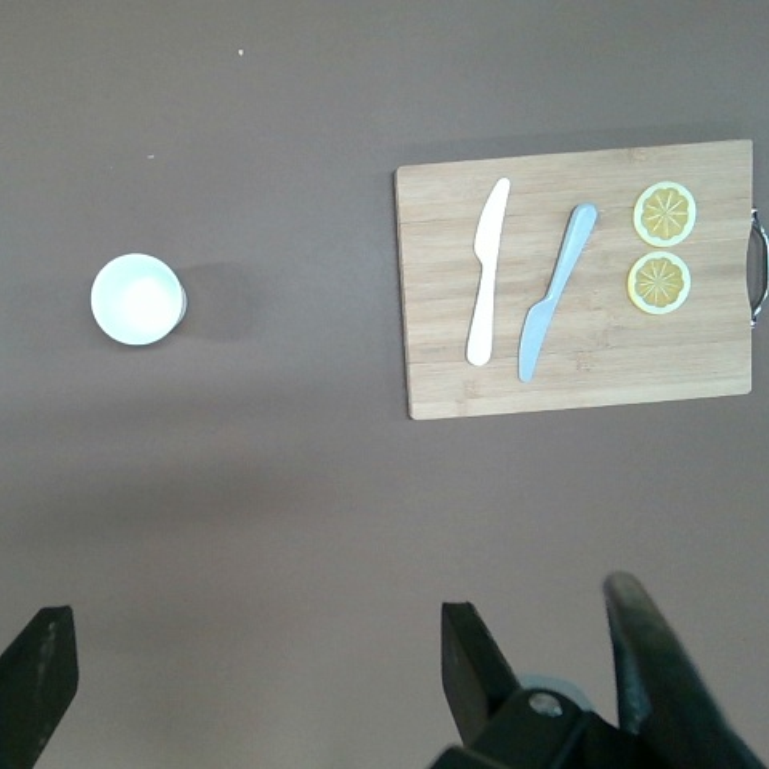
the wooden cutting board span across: 12.9 inches.
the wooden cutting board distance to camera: 23.2 inches.
